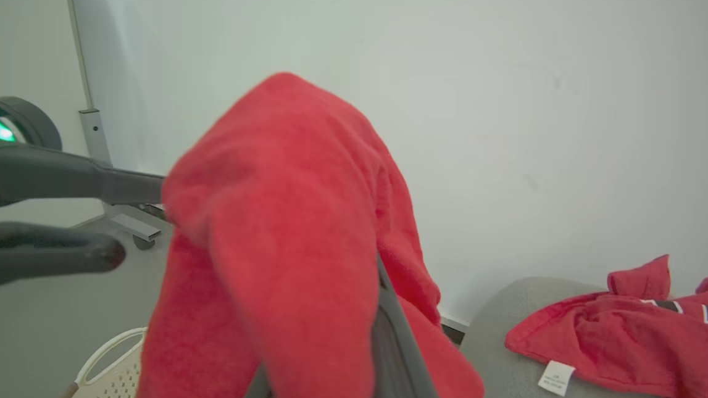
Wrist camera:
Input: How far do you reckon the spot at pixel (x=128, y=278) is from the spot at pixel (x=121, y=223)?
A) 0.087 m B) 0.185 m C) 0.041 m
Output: B)
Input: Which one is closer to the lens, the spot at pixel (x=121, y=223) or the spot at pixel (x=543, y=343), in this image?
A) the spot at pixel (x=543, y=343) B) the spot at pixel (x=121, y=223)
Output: A)
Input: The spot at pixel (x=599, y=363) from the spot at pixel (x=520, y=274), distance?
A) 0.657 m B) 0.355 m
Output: B)
